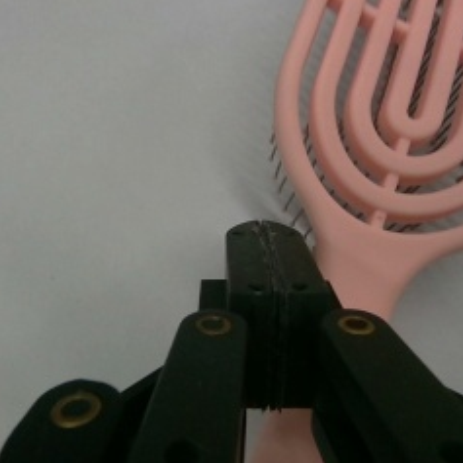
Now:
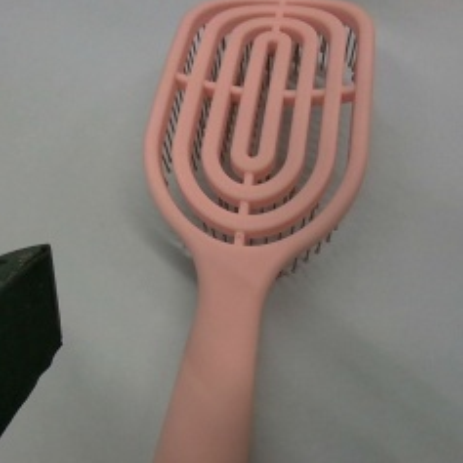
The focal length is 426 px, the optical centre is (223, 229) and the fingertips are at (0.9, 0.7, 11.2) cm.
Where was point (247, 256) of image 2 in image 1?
[385, 243]
